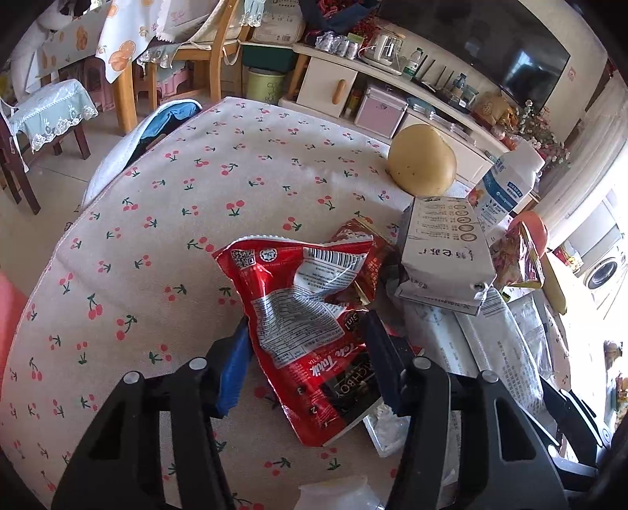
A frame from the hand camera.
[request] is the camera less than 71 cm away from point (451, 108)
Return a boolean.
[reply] False
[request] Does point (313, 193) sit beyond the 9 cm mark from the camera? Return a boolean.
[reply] True
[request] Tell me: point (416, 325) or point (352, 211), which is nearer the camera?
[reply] point (416, 325)
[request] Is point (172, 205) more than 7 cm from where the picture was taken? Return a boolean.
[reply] True
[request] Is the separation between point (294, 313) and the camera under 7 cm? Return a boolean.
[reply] False
